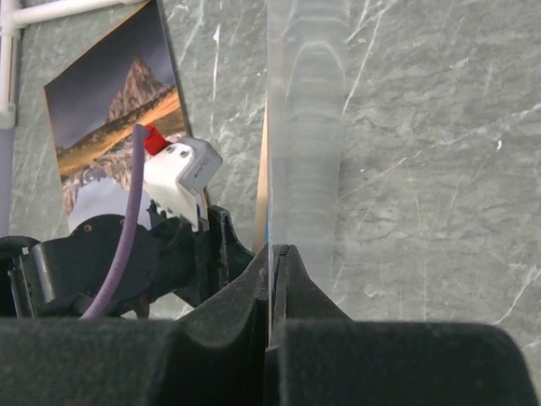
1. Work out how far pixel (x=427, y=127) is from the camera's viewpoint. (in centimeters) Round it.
About 38 cm from the camera.
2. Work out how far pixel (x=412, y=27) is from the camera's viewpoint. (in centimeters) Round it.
About 39 cm from the camera.
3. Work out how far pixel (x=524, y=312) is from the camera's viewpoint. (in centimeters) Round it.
About 33 cm from the camera.
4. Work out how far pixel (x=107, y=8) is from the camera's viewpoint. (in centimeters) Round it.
About 65 cm from the camera.
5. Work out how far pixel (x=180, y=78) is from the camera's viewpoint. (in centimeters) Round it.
About 56 cm from the camera.
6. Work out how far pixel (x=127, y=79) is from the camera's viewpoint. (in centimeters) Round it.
About 62 cm from the camera.
